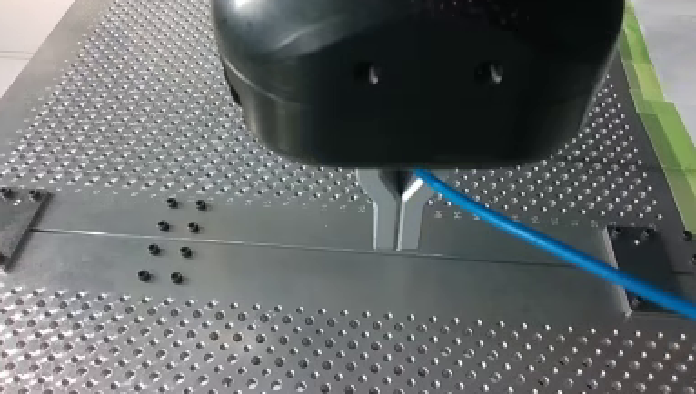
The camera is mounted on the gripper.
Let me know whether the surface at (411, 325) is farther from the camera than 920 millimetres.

No.

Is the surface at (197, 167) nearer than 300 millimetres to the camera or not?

No.

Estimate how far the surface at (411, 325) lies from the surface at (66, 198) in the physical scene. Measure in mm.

Approx. 379 millimetres.

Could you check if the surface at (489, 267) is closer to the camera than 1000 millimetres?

Yes.

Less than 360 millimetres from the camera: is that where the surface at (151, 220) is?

No.

